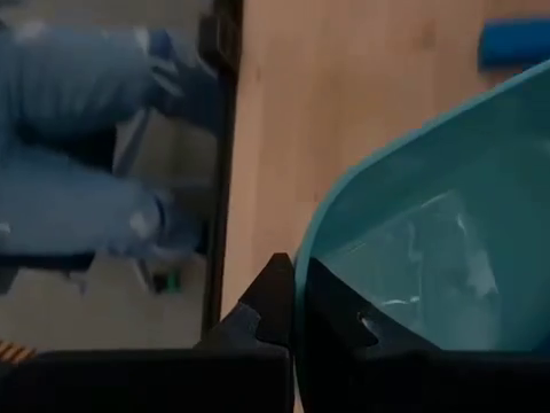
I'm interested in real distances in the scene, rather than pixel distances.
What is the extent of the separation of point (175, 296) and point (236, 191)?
0.941 m

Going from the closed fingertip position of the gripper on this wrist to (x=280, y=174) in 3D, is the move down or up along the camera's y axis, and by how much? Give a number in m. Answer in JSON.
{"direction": "up", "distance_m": 0.052}

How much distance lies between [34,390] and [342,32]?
0.427m

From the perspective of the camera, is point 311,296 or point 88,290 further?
point 88,290

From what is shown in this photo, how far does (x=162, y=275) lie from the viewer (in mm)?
1268

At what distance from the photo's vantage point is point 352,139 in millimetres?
378

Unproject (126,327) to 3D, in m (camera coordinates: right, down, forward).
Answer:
(-0.525, 0.427, 1.283)

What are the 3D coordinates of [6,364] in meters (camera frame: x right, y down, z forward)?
(-1.085, 0.636, 1.434)

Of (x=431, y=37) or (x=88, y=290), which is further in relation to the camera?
(x=88, y=290)

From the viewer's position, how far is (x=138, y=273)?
1297 millimetres

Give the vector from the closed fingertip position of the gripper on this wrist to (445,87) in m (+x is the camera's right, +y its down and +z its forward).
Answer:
(0.155, -0.131, 0.248)

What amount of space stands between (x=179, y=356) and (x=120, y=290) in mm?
1415

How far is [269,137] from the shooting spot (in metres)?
0.406

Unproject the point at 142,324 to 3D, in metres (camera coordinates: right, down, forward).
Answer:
(-0.460, 0.408, 1.265)

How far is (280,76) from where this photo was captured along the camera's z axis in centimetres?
41.3

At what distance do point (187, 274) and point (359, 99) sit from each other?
1.002m

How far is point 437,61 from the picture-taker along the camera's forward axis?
0.364 metres

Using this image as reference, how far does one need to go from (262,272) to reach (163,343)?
1.281m

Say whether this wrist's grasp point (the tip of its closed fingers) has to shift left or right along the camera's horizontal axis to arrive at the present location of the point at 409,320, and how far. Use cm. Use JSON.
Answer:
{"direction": "right", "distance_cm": 4.7}

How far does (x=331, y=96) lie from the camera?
15.42 inches

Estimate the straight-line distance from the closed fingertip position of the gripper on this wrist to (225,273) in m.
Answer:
0.301

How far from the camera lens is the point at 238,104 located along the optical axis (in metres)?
0.424

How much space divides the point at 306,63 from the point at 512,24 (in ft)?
0.616

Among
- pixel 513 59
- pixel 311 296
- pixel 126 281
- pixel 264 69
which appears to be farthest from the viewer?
pixel 126 281

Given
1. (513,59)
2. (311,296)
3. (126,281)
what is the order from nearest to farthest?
(311,296) → (513,59) → (126,281)

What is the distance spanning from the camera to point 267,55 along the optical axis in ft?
1.384

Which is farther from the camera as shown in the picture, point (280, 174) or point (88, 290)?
point (88, 290)
